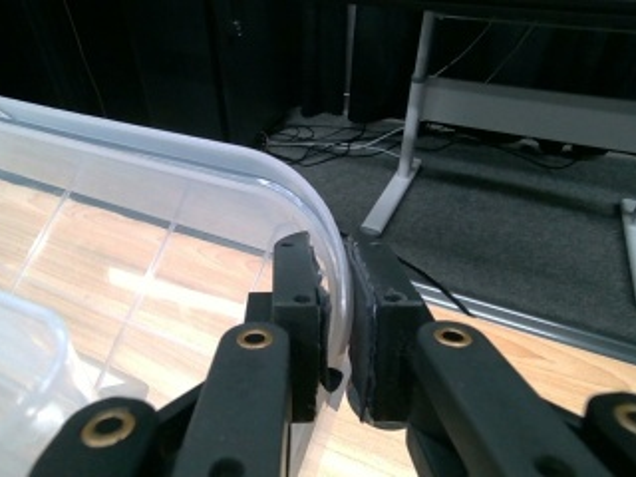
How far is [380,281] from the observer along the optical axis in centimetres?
8.7

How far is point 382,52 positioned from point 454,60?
334 mm

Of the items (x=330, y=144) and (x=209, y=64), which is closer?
(x=209, y=64)

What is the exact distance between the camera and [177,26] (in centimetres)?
129.3

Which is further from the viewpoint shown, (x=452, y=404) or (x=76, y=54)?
(x=76, y=54)

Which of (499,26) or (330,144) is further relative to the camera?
(330,144)

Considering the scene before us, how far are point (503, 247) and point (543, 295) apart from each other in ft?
0.66

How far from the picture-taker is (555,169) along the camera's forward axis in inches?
67.39

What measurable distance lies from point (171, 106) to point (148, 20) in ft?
0.92

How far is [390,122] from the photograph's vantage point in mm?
1995

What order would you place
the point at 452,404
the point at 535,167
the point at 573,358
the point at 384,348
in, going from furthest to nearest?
the point at 535,167 > the point at 573,358 > the point at 384,348 > the point at 452,404

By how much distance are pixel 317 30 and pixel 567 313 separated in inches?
56.08

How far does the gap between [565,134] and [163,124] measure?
1.35 metres

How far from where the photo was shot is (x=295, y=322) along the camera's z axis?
7.8 centimetres

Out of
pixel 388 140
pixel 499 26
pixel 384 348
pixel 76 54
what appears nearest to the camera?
pixel 384 348

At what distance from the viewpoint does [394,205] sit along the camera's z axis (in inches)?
58.49

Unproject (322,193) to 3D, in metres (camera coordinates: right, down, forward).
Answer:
(0.016, -0.164, 1.597)

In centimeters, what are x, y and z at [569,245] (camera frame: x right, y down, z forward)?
(78.2, 2.2, 138.8)

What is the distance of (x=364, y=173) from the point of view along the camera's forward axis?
1696mm

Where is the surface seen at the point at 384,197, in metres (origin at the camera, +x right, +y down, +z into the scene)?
(0.228, -0.141, 1.516)

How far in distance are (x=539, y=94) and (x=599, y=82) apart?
42.3 cm

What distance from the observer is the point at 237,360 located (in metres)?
0.06

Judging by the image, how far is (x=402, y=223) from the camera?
4.777 ft
